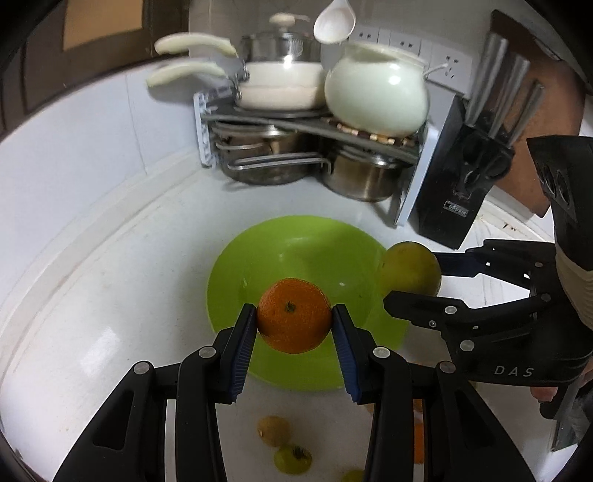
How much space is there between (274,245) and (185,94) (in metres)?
0.340

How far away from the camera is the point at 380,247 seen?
277 millimetres

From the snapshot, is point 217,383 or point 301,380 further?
point 301,380

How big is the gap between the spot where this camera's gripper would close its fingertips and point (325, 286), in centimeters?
12.7

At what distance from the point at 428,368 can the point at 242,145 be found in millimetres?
358

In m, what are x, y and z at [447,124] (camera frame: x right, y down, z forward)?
(0.243, -0.202, 0.256)

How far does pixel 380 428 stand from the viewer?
0.042 metres

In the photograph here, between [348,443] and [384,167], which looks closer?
[348,443]

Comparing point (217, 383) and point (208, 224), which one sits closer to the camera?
point (217, 383)

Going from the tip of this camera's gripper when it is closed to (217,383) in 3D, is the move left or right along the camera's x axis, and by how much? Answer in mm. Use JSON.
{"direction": "left", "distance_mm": 25}

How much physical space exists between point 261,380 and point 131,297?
18.7 centimetres

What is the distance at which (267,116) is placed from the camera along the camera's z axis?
0.300 meters

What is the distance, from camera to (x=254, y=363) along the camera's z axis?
177 mm

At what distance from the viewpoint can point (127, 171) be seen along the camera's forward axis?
29.4cm

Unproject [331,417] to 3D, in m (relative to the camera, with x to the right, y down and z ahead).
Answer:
(0.033, 0.146, 0.161)

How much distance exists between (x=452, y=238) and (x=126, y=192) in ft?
1.790

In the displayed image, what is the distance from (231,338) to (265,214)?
0.276 metres

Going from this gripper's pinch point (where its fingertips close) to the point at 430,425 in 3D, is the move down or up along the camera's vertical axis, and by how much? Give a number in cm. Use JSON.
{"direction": "down", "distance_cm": 1.9}

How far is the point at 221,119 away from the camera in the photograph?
0.325m

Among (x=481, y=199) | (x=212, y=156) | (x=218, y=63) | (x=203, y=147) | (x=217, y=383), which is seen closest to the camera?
(x=217, y=383)

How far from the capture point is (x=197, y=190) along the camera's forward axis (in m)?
0.384

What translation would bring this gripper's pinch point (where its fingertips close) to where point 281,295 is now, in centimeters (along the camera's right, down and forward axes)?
(-0.6, -1.4, -2.4)

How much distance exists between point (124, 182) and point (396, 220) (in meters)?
0.452

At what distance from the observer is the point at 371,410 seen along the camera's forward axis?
0.164 meters

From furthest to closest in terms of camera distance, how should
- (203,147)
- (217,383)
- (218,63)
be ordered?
(203,147) > (218,63) > (217,383)

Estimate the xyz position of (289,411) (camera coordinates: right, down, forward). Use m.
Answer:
(-0.004, 0.140, 0.164)

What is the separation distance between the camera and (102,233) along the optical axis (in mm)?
277
